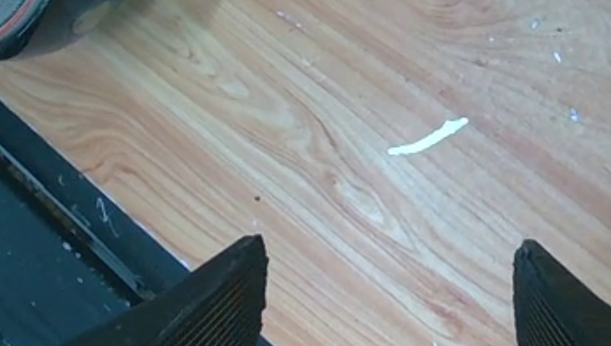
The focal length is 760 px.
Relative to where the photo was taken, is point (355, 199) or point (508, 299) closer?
point (508, 299)

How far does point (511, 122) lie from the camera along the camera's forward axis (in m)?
0.261

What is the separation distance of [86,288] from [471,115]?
0.209 meters

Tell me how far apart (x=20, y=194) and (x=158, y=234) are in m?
0.094

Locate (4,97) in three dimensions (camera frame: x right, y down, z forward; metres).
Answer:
(-0.149, -0.038, 0.404)

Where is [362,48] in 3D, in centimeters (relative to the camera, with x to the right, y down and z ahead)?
(2.3, -4.8, 29.2)

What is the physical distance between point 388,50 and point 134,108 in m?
0.131

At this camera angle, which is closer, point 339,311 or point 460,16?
point 460,16

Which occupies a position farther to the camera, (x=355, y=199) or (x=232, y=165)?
(x=232, y=165)

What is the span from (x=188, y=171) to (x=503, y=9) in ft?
0.509

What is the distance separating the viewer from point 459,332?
10.83 inches

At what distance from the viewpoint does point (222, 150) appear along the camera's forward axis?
1.086 ft

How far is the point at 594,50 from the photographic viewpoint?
0.244 metres

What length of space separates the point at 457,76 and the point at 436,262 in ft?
0.228

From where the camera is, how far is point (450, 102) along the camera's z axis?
27.3cm

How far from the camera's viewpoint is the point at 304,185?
30.9cm

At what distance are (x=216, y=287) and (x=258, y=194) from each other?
203 mm

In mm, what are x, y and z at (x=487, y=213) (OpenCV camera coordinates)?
(66, 15, 267)

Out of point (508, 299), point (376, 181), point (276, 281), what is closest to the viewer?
point (508, 299)

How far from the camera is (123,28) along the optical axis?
35.9 centimetres

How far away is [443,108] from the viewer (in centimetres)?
27.5

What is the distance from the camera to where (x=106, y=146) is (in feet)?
1.206

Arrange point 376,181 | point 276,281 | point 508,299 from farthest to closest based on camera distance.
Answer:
point 276,281 → point 376,181 → point 508,299
